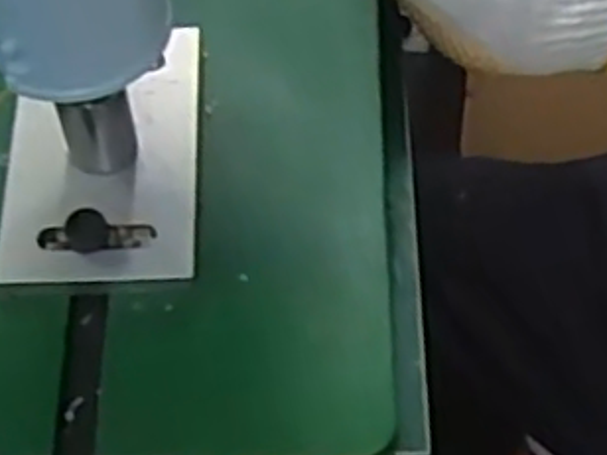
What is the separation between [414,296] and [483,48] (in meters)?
0.100

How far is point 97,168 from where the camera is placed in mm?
364

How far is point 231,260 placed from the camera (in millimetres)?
357

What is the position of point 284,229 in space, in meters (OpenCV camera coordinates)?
(-0.006, 0.001, 0.367)

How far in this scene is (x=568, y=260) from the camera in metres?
0.646

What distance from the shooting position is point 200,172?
1.223ft

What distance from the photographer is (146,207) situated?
358mm

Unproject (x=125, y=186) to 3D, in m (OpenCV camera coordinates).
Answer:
(-0.056, -0.013, 0.361)

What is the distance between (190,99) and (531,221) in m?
0.322

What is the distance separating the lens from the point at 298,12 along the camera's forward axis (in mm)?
412

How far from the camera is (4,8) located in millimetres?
287

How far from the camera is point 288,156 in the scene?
383 millimetres

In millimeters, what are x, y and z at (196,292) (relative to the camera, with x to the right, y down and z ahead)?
(-32, 20, 349)

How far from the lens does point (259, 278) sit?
355mm

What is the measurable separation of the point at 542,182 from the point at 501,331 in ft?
0.321
